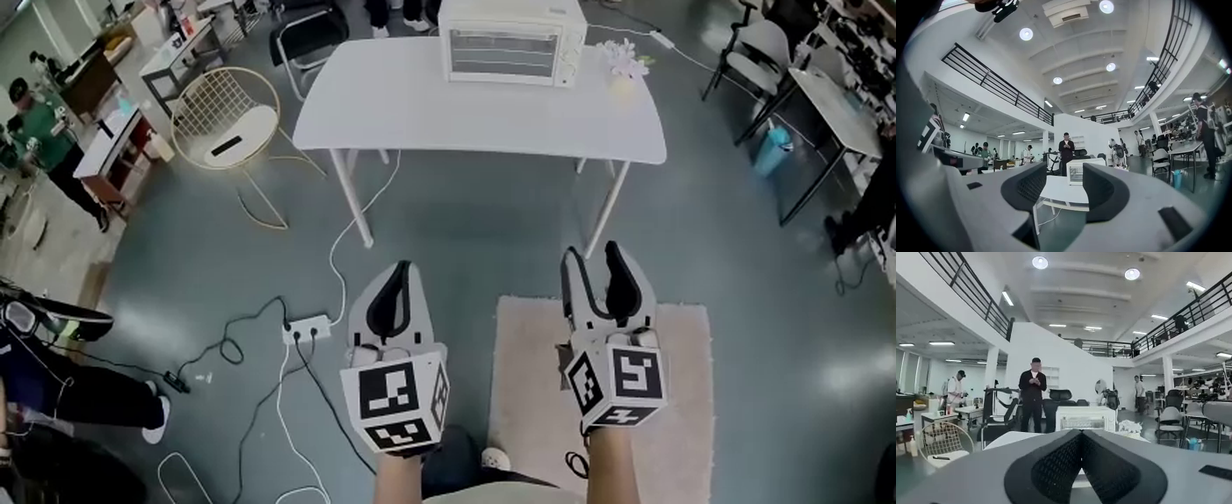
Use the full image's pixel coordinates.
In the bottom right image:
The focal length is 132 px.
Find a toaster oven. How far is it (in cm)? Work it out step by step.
Pixel: (1086, 420)
Endpoints: (1055, 417), (1115, 419)
Size in pixels = sqrt((1115 - 1055)^2 + (419 - 417)^2) = 60 px
Actual size: about 43.8 cm
Depth = focal length * actual size / size in pixels = 132 * 43.8 / 60 = 96.4 cm
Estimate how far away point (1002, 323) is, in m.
4.910
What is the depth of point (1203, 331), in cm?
284.7
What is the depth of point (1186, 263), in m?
3.242
